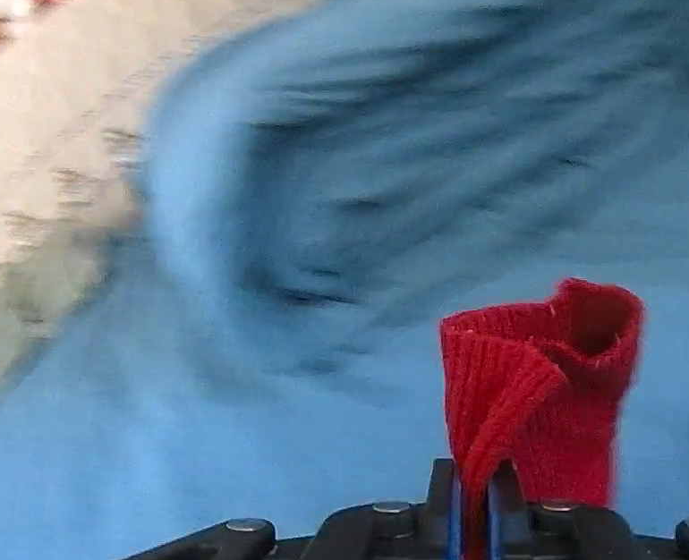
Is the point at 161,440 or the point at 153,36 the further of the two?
the point at 153,36

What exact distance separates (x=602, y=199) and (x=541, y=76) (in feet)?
0.310

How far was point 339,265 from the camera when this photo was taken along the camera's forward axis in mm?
406

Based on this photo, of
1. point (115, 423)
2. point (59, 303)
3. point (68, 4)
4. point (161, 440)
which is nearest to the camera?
point (161, 440)

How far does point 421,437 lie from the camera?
33.2cm

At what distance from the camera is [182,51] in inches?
56.34

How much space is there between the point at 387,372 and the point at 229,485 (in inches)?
4.85

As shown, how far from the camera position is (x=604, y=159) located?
432 mm

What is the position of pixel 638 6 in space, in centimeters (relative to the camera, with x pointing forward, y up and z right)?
(43.2, 21.0, 21.0)

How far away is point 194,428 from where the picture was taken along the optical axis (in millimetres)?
487

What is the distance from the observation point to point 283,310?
410 mm

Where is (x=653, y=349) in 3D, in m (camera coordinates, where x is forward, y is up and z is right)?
(0.286, -0.032, 0.144)

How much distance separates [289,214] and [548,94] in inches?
7.58

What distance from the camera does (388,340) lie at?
413 millimetres

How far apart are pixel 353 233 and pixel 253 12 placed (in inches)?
48.22

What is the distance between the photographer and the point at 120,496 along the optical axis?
48.1 cm

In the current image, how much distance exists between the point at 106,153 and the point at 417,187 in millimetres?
1193

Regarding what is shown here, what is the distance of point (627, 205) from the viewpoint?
0.401 metres

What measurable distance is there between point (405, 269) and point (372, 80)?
0.120 metres

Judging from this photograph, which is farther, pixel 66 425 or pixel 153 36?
pixel 153 36

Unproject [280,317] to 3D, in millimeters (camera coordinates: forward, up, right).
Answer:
(411, -22, -40)

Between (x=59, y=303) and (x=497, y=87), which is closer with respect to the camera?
(x=497, y=87)

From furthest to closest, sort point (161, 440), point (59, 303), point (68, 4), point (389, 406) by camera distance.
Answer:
point (68, 4), point (59, 303), point (161, 440), point (389, 406)
